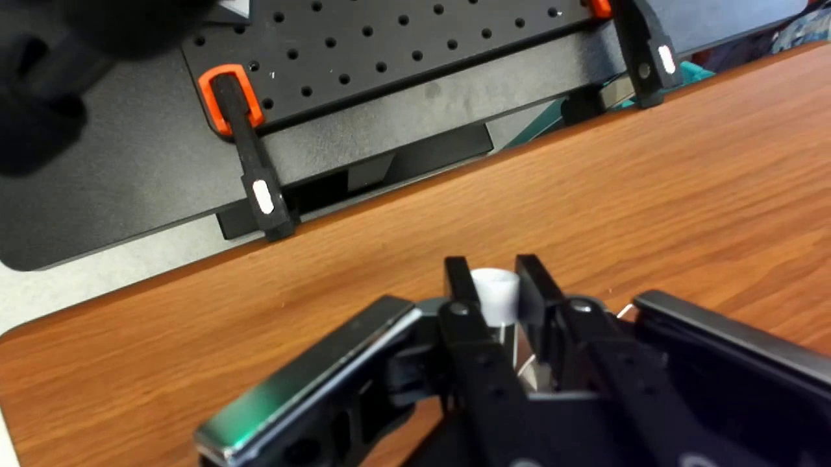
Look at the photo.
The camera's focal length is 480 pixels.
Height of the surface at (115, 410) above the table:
0.000 metres.
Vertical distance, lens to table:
0.290 metres.
